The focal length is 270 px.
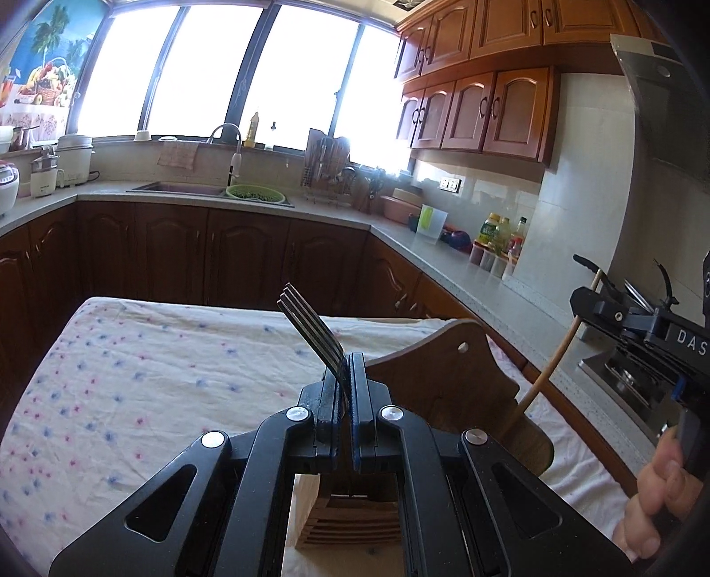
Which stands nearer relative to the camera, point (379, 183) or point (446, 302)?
point (446, 302)

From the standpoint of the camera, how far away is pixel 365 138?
1712mm

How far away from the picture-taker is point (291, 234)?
3.762 feet

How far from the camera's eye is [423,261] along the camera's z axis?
2.731 ft

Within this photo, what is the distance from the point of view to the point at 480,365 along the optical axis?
147mm

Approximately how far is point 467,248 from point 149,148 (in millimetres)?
1897

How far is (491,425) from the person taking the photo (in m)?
0.16

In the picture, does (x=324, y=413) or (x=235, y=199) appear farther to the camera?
(x=235, y=199)

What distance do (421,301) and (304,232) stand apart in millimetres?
599

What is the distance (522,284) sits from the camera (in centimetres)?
78.7

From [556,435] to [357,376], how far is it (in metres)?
0.42

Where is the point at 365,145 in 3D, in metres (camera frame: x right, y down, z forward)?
(0.167, -1.025, 1.729)

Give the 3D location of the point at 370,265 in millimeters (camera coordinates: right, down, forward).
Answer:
(126, -111, 1178)

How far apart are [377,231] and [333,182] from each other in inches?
19.26

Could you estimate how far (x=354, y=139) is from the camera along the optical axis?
1.70m

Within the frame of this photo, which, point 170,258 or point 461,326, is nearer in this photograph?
point 461,326

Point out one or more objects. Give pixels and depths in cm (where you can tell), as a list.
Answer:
- wooden stick (553, 362): 13.9 cm
- wooden utensil holder (470, 377): 14.9 cm
- metal fork (310, 331)
- sink (186, 187)
- floral cloth (132, 377): 23.4 cm

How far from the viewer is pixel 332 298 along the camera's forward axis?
1.34 m
